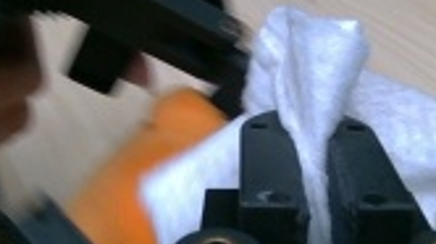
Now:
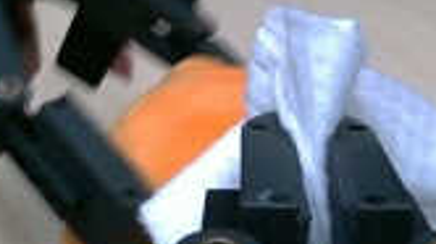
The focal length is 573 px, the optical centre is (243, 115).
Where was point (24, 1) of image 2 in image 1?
moved
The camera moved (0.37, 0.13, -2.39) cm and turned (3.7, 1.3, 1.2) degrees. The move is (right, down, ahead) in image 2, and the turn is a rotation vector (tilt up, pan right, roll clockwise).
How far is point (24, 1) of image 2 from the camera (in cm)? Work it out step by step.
In image 1: it moved, so can't triangulate
Depth ≈ 18.6 cm
